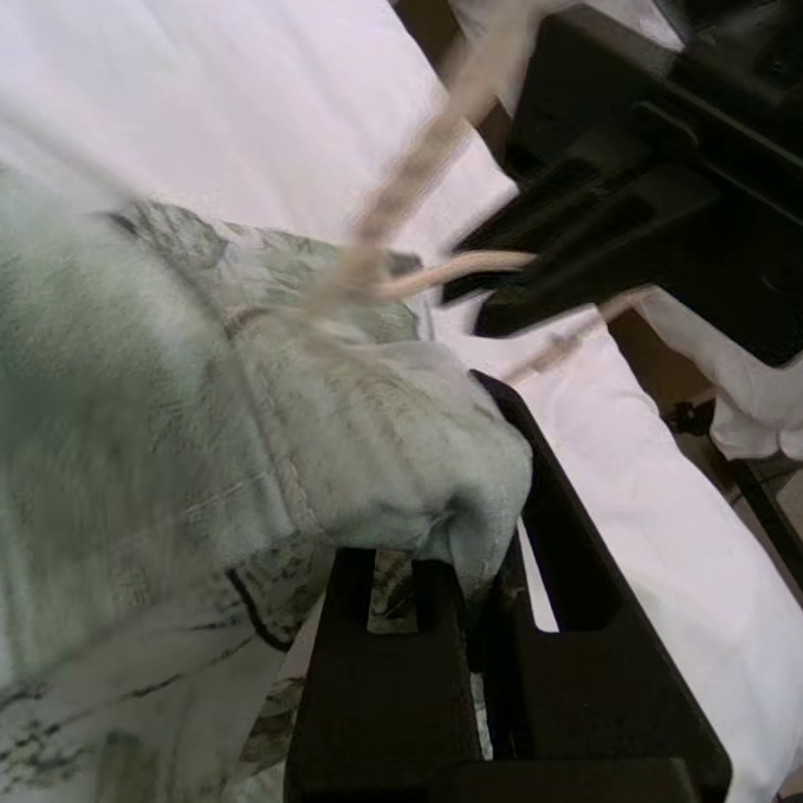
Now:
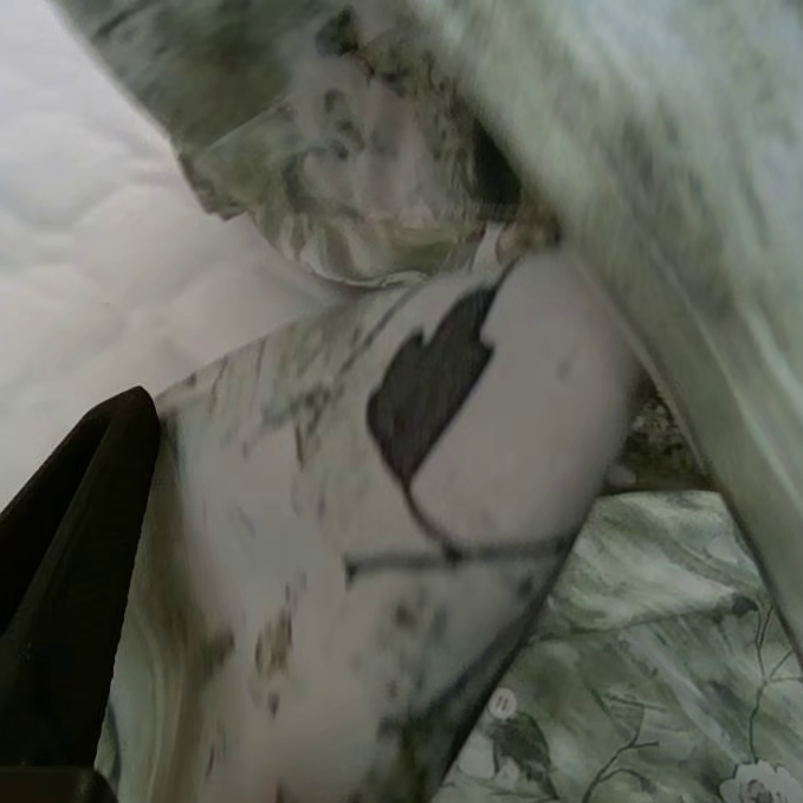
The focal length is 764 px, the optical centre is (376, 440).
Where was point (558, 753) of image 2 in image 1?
out of view
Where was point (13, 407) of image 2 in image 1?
out of view
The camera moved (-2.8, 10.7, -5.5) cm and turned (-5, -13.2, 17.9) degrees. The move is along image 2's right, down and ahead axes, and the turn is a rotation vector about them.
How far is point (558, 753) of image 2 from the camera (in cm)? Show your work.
In image 1: out of view, so can't triangulate
Depth ≈ 30.3 cm
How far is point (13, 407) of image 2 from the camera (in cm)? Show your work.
In image 1: out of view, so can't triangulate
Depth ≈ 36.1 cm
